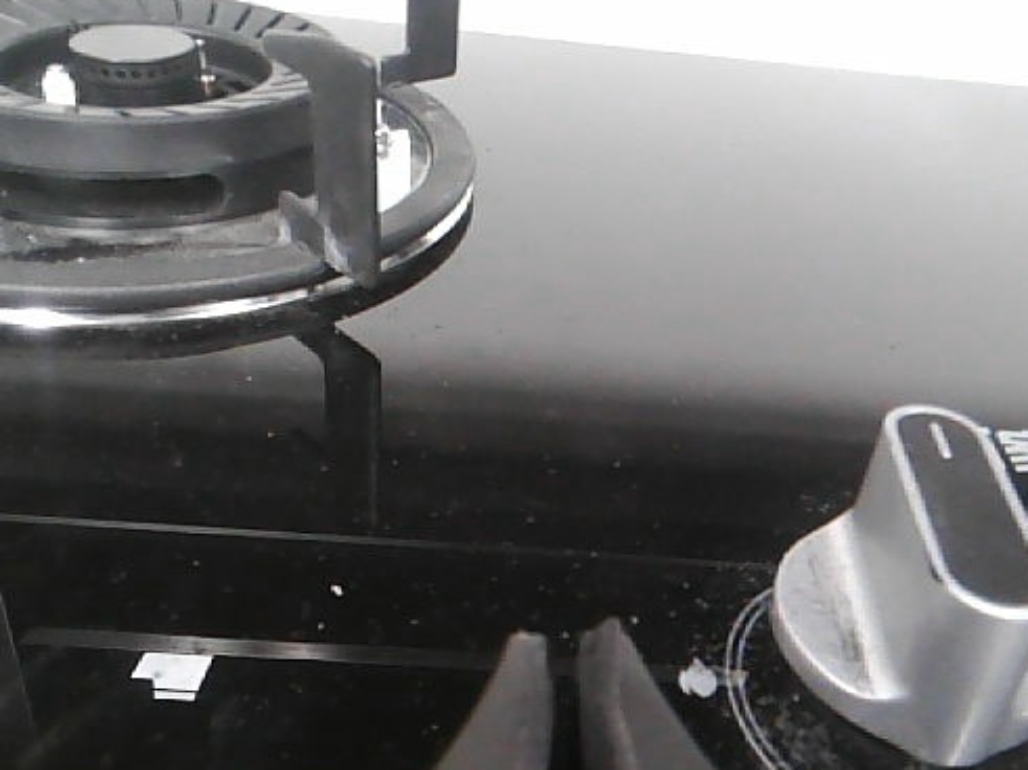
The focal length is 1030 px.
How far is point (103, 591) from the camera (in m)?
0.178
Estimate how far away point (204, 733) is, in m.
0.155
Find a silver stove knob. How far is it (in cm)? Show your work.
Location: (915, 605)
Opposite edges: (855, 722), (1017, 499)
Size in the image = √((1017 − 855)² + (722 − 499)²) = 276 px
True size ≈ 4.1 cm
Distance = focal length × true size / size in the image = 1030 × 4.1 / 276 = 15.3 cm
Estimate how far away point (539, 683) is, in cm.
9.5
